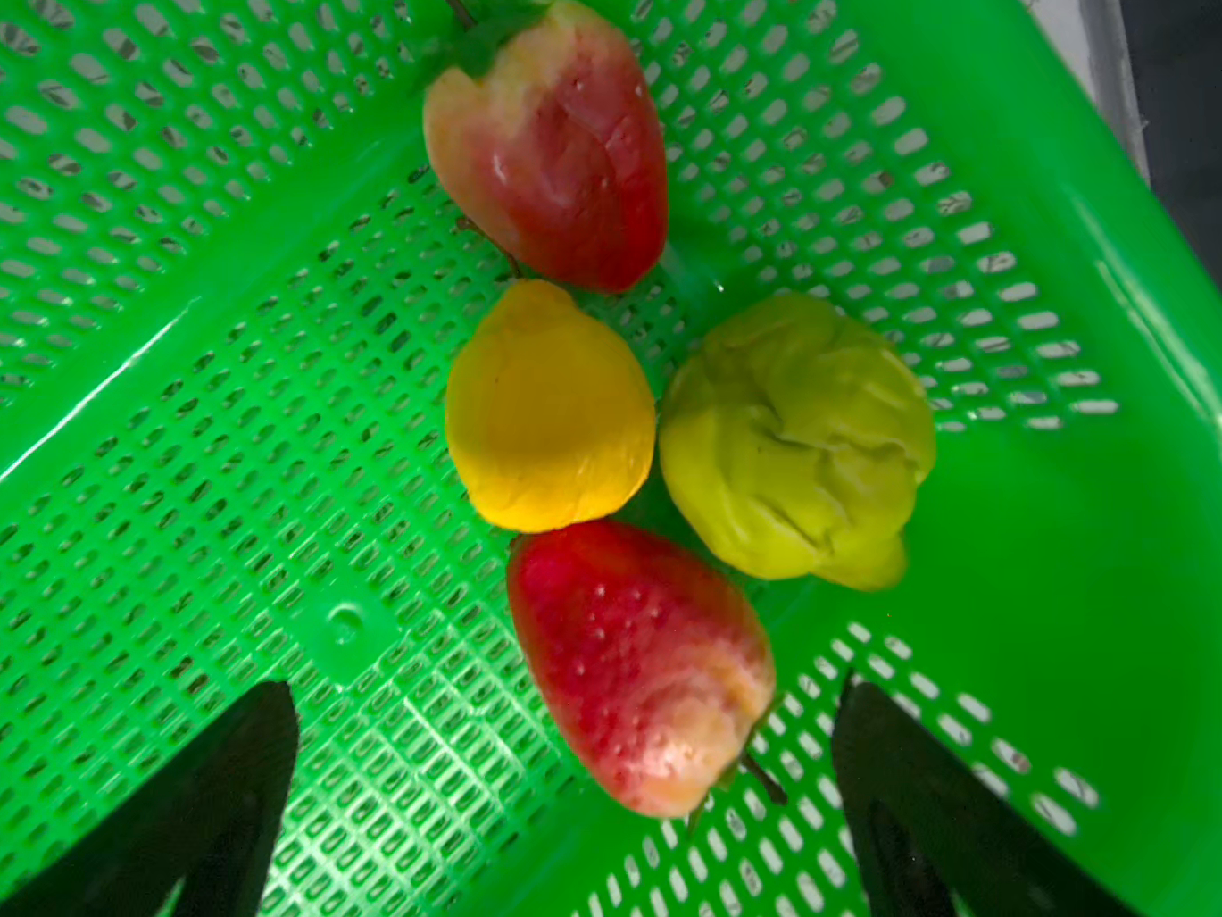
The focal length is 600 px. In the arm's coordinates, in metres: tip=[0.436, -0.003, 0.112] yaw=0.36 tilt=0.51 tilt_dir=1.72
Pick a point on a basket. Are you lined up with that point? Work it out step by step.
Basket: pixel (1133, 224)
Going straight down, the gripper lands at: (531, 580)
Error right in the image: about 0.103 m
Error up in the image: about 0.075 m
Image right, in the arm's axes = (cos(yaw), sin(yaw)) = (cos(0.36), sin(0.36)) = (0.936, 0.352)
Image up, in the arm's axes = (-sin(yaw), cos(yaw)) = (-0.352, 0.936)
Move = error right * image right + error up * image up = 0.103 * (0.936, 0.352) + 0.075 * (-0.352, 0.936) = (0.070, 0.106) m
Target = tip + move = (0.436, -0.003) + (0.070, 0.106) = (0.506, 0.103) m
Length of the move = sqrt(0.070^2 + 0.106^2) = 0.127 m
Lined up (within 0.02 m)? 0.127 >= 0.02, so no
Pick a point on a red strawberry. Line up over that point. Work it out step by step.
Red strawberry: pixel (633, 668)
Going straight down, the gripper lands at: (531, 580)
Error right in the image: about 0.024 m
Error up in the image: about -0.016 m
Image right, in the arm's axes = (cos(yaw), sin(yaw)) = (cos(0.36), sin(0.36)) = (0.936, 0.352)
Image up, in the arm's axes = (-sin(yaw), cos(yaw)) = (-0.352, 0.936)
Move = error right * image right + error up * image up = 0.024 * (0.936, 0.352) + (-0.016) * (-0.352, 0.936) = (0.028, -0.007) m
Target = tip + move = (0.436, -0.003) + (0.028, -0.007) = (0.464, -0.010) m
Length of the move = sqrt(0.028^2 + (-0.007)^2) = 0.029 m
Lined up already (within 0.02 m)? 0.029 >= 0.02, so no
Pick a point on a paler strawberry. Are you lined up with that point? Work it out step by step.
Paler strawberry: pixel (548, 141)
Going straight down, the gripper lands at: (531, 580)
Error right in the image: about 0.003 m
Error up in the image: about 0.104 m
Image right, in the arm's axes = (cos(yaw), sin(yaw)) = (cos(0.36), sin(0.36)) = (0.936, 0.352)
Image up, in the arm's axes = (-sin(yaw), cos(yaw)) = (-0.352, 0.936)
Move = error right * image right + error up * image up = 0.003 * (0.936, 0.352) + 0.104 * (-0.352, 0.936) = (-0.034, 0.098) m
Target = tip + move = (0.436, -0.003) + (-0.034, 0.098) = (0.402, 0.095) m
Length of the move = sqrt((-0.034)^2 + 0.098^2) = 0.104 m
Lined up (within 0.02 m)? 0.104 >= 0.02, so no
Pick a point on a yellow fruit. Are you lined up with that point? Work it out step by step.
Yellow fruit: pixel (548, 409)
Going straight down, the gripper lands at: (531, 580)
Error right in the image: about 0.002 m
Error up in the image: about 0.044 m
Image right, in the arm's axes = (cos(yaw), sin(yaw)) = (cos(0.36), sin(0.36)) = (0.936, 0.352)
Image up, in the arm's axes = (-sin(yaw), cos(yaw)) = (-0.352, 0.936)
Move = error right * image right + error up * image up = 0.002 * (0.936, 0.352) + 0.044 * (-0.352, 0.936) = (-0.014, 0.042) m
Target = tip + move = (0.436, -0.003) + (-0.014, 0.042) = (0.422, 0.039) m
Length of the move = sqrt((-0.014)^2 + 0.042^2) = 0.044 m
Lined up (within 0.02 m)? 0.044 >= 0.02, so no
